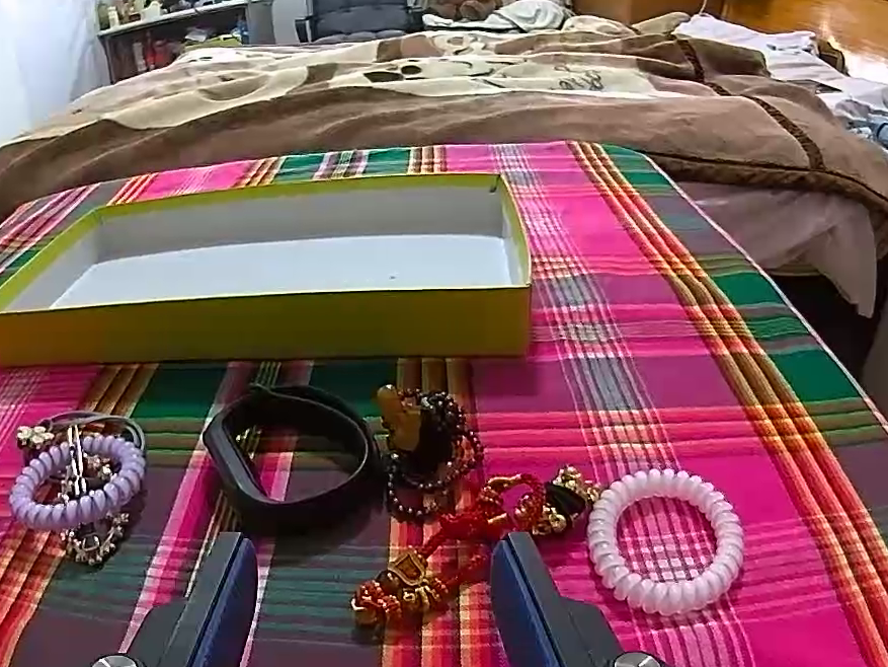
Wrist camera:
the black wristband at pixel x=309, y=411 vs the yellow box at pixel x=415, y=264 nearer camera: black wristband
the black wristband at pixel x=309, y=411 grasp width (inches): 2.1
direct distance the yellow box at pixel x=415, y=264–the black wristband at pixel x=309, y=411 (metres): 0.140
